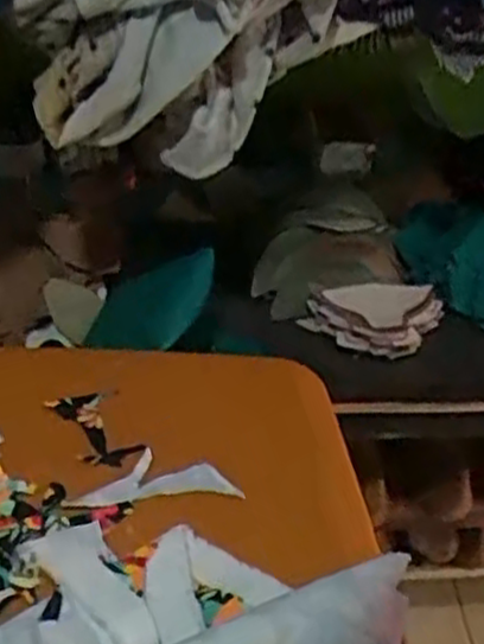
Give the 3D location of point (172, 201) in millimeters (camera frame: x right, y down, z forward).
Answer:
(-68, -118, 849)

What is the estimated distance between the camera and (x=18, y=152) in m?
0.840

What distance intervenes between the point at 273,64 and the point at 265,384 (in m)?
0.200

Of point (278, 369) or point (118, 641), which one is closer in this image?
point (118, 641)

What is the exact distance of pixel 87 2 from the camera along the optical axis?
50.3 cm

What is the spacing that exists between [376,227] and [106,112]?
0.306 meters

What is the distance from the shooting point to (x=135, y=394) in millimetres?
522

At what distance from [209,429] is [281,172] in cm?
39.3

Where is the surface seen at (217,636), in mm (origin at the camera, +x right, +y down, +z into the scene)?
(-11, 135, 375)

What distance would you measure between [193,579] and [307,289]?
371mm

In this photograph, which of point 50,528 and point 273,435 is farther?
point 273,435

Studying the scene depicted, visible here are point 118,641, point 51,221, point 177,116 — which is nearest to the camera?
point 118,641

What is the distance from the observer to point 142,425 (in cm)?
53.2

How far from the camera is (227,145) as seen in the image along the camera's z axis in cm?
55.3

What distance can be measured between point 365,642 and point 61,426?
20.7cm

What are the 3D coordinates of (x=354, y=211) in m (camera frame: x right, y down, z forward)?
(0.096, -0.095, 0.759)

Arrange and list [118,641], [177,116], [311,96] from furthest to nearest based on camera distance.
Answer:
1. [311,96]
2. [177,116]
3. [118,641]

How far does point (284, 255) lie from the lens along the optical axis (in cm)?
72.9

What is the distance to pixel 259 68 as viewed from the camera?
1.778ft

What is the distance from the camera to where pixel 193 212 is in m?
0.842

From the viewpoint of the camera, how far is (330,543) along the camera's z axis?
57.3cm

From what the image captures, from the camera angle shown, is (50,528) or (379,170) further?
(379,170)
